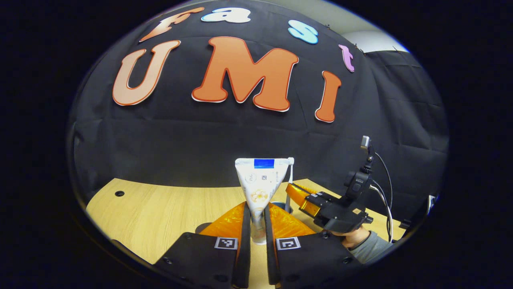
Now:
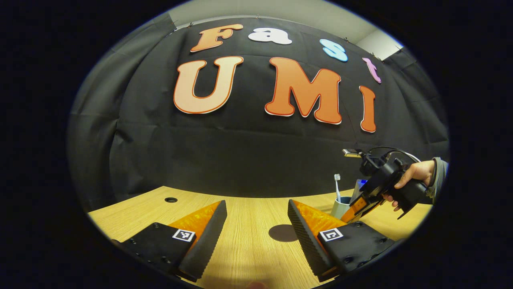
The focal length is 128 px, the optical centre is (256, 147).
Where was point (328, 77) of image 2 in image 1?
[280, 57]
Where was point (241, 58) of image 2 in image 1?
[178, 42]
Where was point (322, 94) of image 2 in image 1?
[267, 76]
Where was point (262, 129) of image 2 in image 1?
[188, 117]
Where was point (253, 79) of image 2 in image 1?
[185, 62]
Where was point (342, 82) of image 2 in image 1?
[299, 65]
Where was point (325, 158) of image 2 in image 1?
[264, 148]
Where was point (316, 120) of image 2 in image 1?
[255, 106]
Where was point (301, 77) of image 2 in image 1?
[243, 57]
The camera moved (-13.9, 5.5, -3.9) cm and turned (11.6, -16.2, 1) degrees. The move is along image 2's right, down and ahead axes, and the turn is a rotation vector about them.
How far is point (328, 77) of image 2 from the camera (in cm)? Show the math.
In image 1: (280, 57)
Lens distortion: too large to triangulate
Estimated depth ≈ 47.0 cm
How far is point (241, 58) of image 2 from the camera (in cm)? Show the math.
In image 1: (178, 42)
Lens distortion: too large to triangulate
Estimated depth ≈ 43.7 cm
